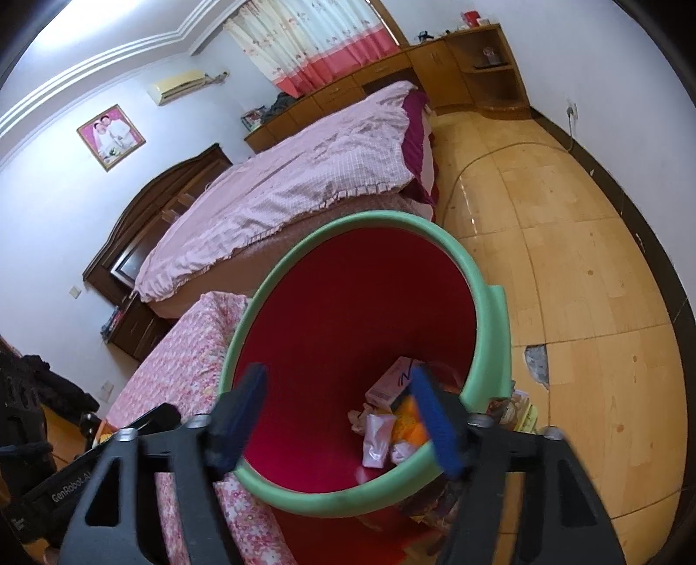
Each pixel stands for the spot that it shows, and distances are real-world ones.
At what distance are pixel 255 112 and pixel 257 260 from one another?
316.9 centimetres

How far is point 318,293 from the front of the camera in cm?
29.9

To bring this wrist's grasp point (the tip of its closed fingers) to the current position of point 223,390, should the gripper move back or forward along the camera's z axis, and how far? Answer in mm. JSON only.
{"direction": "forward", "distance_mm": 93}

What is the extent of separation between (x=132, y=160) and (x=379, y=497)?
2.971 m

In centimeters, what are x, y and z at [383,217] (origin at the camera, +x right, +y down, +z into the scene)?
(3.5, -6.9, 22.4)

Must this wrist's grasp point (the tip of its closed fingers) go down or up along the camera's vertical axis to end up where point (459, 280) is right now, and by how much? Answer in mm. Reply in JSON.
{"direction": "up", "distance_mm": 49}

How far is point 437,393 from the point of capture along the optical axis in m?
0.091

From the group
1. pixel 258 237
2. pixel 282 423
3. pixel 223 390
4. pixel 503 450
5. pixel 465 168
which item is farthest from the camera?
pixel 465 168

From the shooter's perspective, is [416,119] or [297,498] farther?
[416,119]

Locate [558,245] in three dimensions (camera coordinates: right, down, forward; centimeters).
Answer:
(77.6, -18.7, 72.0)

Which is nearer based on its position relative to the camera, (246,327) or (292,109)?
(246,327)

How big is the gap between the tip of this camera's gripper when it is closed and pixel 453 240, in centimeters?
11.6

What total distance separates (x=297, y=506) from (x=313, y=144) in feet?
4.279

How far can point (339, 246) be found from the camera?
0.267 metres

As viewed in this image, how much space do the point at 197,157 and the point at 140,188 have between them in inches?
29.97

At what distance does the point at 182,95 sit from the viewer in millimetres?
2097

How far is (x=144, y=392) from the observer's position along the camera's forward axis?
0.351 m

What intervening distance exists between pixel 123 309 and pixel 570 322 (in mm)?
2484

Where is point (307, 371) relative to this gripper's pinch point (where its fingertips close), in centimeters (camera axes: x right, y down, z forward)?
(-4.4, 5.5, 19.3)

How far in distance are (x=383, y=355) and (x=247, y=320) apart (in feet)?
0.692

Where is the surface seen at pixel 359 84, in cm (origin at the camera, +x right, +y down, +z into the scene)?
(18.2, -219.7, 213.7)

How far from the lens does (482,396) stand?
0.383 feet

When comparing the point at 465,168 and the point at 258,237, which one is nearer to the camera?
the point at 258,237

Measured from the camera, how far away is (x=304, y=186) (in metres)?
0.708

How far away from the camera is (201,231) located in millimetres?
1374

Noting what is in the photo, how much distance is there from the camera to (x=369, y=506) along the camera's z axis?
0.105 meters

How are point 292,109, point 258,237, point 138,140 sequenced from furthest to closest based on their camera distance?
point 292,109
point 138,140
point 258,237
